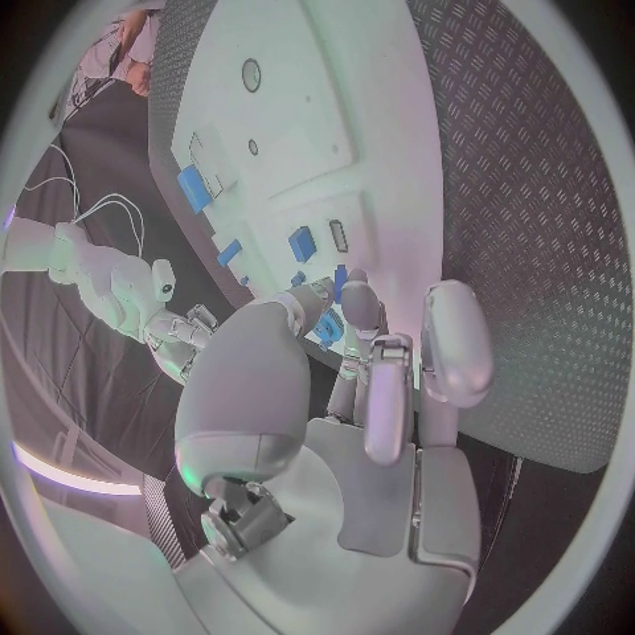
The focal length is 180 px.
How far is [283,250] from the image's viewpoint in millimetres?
202

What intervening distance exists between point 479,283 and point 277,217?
0.618 ft

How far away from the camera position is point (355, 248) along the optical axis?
135 mm

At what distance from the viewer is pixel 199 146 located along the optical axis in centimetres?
13.8

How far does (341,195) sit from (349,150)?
27 millimetres

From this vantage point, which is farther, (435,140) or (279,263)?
(279,263)

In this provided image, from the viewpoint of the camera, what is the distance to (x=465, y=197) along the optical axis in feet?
0.246

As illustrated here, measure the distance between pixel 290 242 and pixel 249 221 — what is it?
0.101 m

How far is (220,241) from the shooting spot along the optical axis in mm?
286

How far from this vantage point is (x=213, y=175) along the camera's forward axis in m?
0.159

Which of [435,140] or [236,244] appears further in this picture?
[236,244]

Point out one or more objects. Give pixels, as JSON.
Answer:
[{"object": "board", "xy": [384, 107]}]

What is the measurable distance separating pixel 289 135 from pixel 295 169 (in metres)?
0.022

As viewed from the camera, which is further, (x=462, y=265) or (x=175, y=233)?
(x=175, y=233)

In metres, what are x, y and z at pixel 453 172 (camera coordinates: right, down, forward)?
(0.074, -0.066, 0.072)

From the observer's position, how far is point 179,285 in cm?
71.2

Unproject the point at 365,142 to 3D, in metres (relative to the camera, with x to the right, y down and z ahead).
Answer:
(0.027, -0.085, 0.086)

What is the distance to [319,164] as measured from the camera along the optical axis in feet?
0.352
